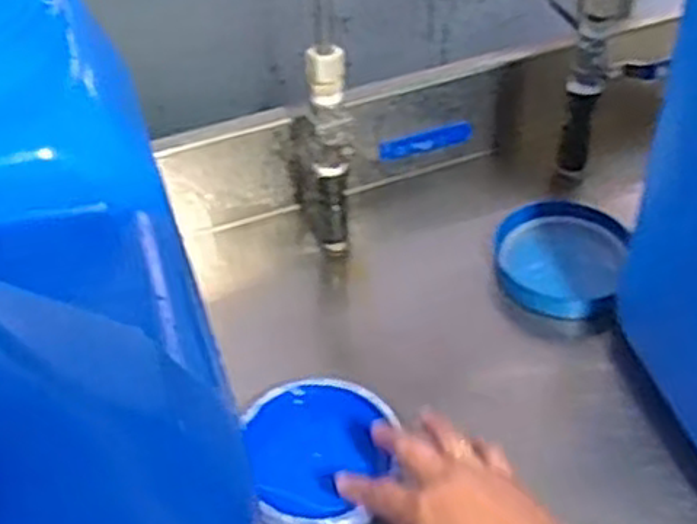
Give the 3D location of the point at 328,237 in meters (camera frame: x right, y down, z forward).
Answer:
(-0.019, -0.022, 0.851)

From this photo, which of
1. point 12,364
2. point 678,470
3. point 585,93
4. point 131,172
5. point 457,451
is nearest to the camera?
point 12,364

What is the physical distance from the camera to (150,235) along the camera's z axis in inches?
14.49

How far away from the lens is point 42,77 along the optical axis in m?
0.36

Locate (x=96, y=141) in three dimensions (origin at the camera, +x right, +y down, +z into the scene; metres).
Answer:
(-0.099, -0.047, 0.366)

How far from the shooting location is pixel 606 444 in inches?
29.39

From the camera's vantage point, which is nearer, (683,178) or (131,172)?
(131,172)

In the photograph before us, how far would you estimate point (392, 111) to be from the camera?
2.857ft

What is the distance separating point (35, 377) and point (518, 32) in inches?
32.97

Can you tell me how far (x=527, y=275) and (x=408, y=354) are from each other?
14.6 centimetres

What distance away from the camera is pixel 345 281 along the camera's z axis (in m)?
0.90

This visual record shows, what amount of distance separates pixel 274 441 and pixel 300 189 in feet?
1.00

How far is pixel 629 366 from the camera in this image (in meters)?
0.74

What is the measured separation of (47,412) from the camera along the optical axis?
9.31 inches

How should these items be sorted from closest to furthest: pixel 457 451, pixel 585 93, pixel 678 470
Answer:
pixel 457 451 → pixel 678 470 → pixel 585 93

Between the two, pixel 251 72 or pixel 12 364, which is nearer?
pixel 12 364

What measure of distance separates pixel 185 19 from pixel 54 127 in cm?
54.9

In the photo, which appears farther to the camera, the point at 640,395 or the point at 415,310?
the point at 415,310

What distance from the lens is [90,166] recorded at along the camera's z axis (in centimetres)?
36.2

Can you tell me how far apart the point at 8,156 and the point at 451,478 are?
329 mm

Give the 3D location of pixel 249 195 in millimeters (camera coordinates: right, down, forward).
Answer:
(-94, -63, 892)

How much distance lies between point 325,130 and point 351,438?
9.59 inches

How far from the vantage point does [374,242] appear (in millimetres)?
912
